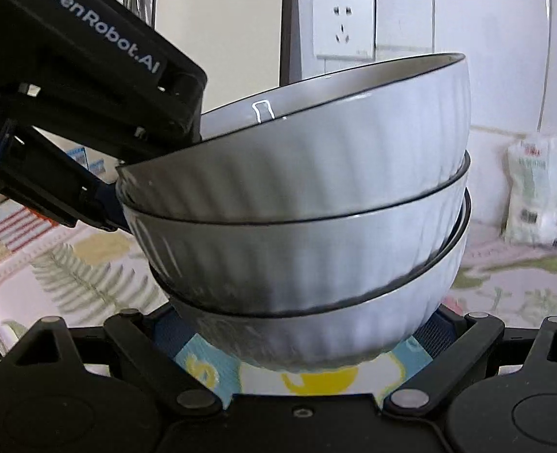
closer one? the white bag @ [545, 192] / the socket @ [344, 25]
the white bag

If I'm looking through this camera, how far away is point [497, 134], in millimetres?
397 millimetres

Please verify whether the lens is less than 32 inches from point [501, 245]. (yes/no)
yes

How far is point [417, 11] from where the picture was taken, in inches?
14.9 inches

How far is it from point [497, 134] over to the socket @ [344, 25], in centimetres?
25.0 centimetres

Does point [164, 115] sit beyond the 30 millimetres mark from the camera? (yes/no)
yes

